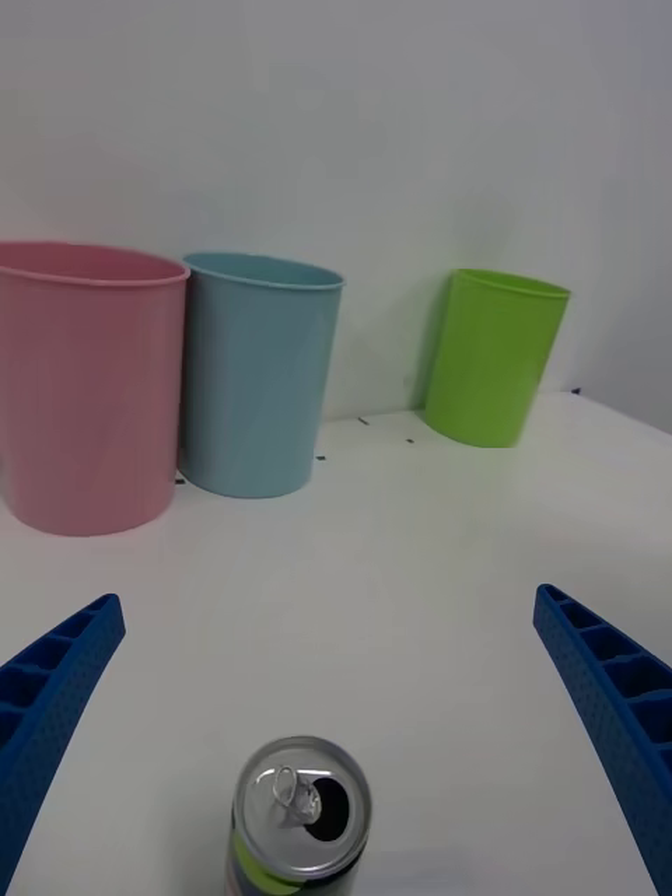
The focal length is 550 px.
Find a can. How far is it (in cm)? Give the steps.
Position in the image: (290, 814)
Edge pixels: (232, 812), (369, 824)
Apparent span = √((369 - 232)² + (824 - 812)²) = 138 px
True span ≈ 5.0 cm
Distance from the camera = focal length · true span / apparent span = 550 · 5.0 / 138 = 19.9 cm
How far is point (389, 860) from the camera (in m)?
0.283
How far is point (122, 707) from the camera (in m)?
0.338
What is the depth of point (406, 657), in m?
0.408
